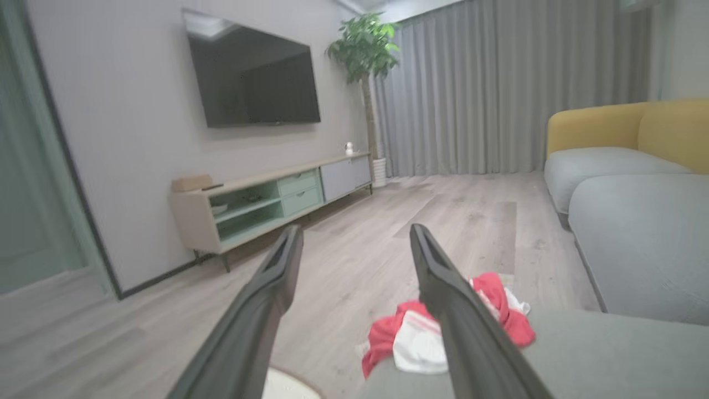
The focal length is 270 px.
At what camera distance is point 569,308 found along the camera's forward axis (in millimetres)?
961

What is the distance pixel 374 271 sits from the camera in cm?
143.1

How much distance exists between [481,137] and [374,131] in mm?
1371

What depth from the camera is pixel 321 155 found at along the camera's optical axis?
2.871m

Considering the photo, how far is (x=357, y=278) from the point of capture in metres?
1.387

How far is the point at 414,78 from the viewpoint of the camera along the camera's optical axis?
3.612 metres

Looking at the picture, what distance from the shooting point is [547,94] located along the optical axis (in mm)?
2977

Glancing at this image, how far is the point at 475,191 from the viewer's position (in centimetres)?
268.0

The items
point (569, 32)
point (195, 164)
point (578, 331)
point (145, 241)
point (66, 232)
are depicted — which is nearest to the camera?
point (578, 331)

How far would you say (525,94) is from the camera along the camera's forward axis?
3.076 m

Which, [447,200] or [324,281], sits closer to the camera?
[324,281]

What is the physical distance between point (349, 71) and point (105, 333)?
3.142 m

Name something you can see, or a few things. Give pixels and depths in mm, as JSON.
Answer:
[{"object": "garment", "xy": [417, 334], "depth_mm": 421}]

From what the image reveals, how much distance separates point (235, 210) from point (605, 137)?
2.942 metres

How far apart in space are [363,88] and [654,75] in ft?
9.589

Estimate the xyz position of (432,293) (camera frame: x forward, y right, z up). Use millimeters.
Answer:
(85, 24, -25)

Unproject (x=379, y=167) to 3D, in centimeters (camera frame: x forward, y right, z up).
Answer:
(339.5, 29.8, 55.5)

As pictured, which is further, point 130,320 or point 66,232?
point 66,232
